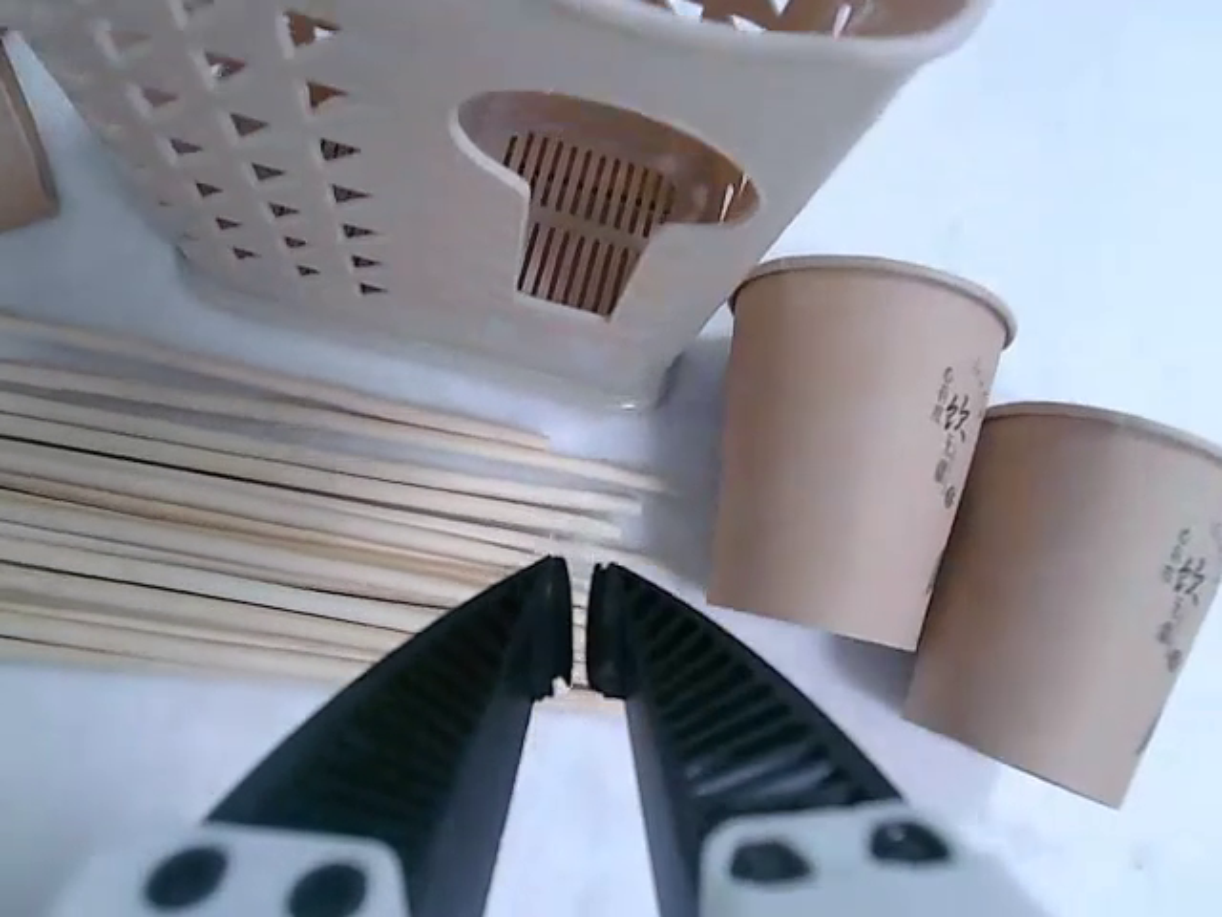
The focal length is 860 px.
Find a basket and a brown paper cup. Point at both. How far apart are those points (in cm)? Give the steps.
Basket: pixel (472, 237), depth: about 17.6 cm
Brown paper cup: pixel (863, 358), depth: about 19.8 cm
Gap across the image: about 8.9 cm
Depth gap = 19.8 - 17.6 = 2.2 cm
Distance = sqrt(gap across the image^2 + depth gap^2) = sqrt(8.9^2 + 2.2^2) = 9.2 cm
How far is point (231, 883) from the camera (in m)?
0.072
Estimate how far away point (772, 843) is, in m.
0.077
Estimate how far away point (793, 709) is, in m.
0.098
